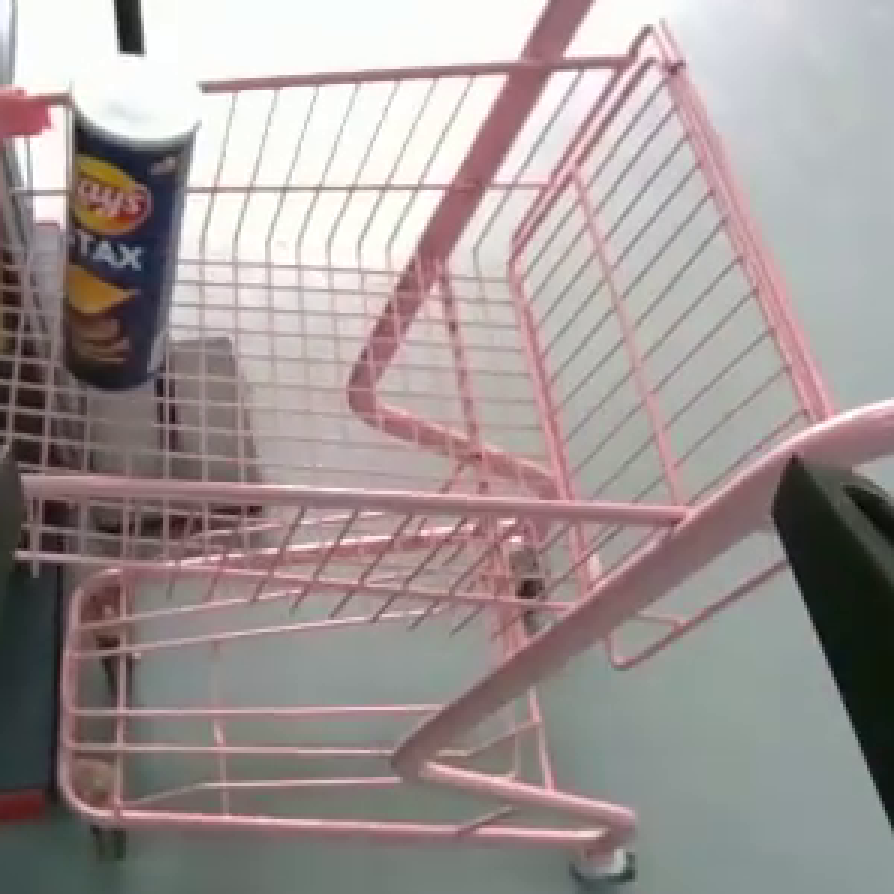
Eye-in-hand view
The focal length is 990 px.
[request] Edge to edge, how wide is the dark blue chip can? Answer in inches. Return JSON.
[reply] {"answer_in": 2.4}
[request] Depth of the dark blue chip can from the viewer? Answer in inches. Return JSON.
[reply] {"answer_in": 21.4}
